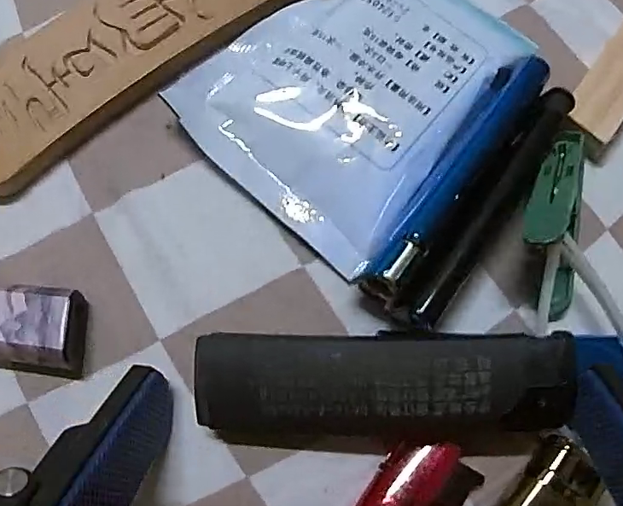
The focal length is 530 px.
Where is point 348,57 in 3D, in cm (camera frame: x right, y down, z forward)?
(0.9, -5.2, 13.3)

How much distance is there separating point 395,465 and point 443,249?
0.049m

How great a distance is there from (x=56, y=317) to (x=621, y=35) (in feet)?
0.604

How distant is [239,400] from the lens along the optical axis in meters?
0.104

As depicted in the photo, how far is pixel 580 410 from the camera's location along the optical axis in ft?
0.324

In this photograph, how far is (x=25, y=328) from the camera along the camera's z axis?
10.9cm

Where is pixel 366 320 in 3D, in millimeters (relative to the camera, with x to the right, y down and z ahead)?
(13, 16, 124)

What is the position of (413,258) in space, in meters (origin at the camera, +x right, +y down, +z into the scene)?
(0.021, 0.001, 0.109)

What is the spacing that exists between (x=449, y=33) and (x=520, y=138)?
0.039m

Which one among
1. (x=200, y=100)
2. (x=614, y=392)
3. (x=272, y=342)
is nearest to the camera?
(x=614, y=392)

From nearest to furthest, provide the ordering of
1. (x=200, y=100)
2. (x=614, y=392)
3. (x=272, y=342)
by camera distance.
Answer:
(x=614, y=392), (x=272, y=342), (x=200, y=100)

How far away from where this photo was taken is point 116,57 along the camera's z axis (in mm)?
136

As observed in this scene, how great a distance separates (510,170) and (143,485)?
0.116 m

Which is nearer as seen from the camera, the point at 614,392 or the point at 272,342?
the point at 614,392

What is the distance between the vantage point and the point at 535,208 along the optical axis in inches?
4.42

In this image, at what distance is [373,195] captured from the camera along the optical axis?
0.412 ft

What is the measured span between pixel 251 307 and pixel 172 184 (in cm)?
3.8

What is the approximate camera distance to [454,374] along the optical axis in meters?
0.099

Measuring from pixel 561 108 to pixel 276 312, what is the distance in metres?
0.093

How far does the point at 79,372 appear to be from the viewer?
0.117m

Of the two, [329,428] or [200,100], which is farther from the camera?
[200,100]

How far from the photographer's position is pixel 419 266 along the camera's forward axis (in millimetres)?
110
